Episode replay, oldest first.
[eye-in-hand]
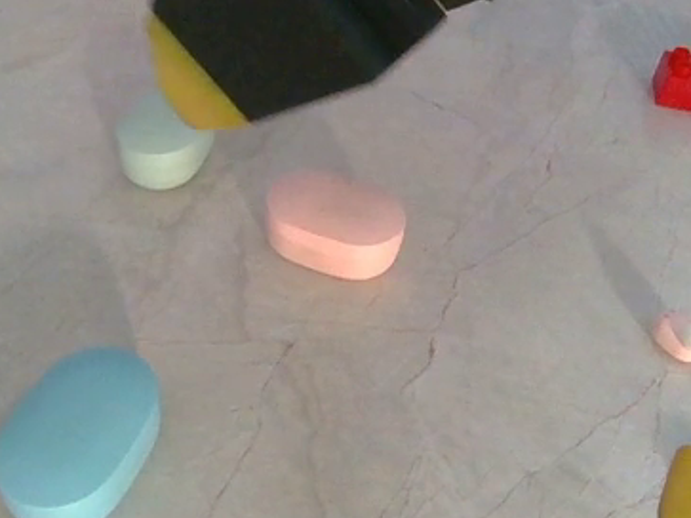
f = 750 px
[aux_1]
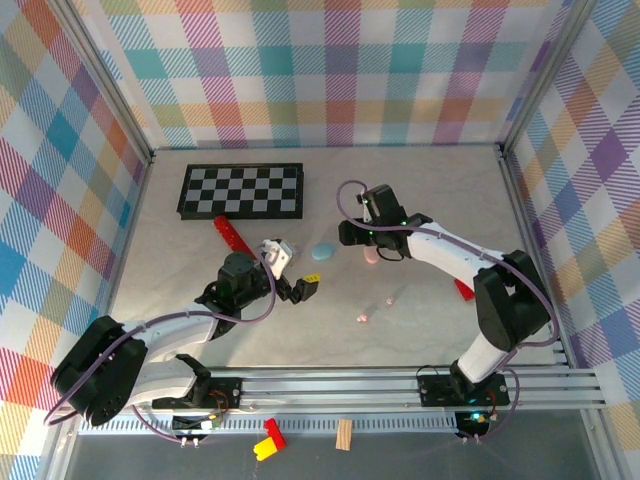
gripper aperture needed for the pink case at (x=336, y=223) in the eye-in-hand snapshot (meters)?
0.058

